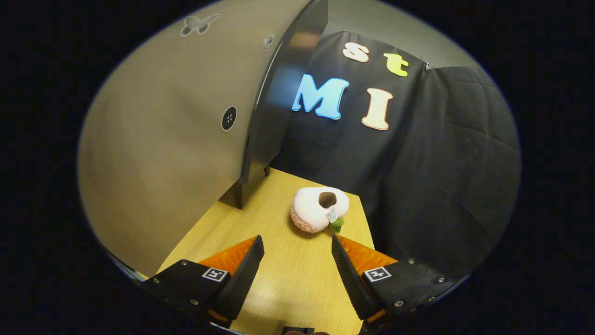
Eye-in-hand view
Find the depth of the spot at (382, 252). around 23.8in
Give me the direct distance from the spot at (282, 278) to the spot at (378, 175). around 30.8in
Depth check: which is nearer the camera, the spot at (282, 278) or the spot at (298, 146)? the spot at (282, 278)
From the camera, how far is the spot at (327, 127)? around 29.7in
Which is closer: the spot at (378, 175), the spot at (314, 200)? the spot at (314, 200)
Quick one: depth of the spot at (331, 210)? around 14.4in
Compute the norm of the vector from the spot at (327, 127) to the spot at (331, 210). around 21.6in
